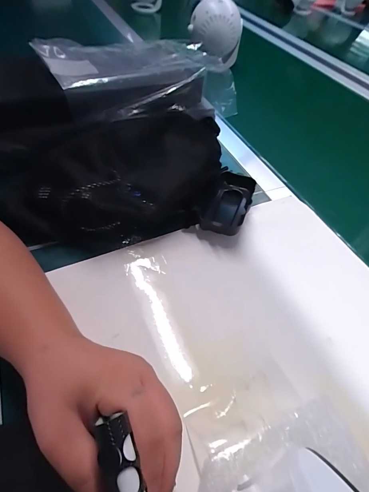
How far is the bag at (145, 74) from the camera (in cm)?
41.6
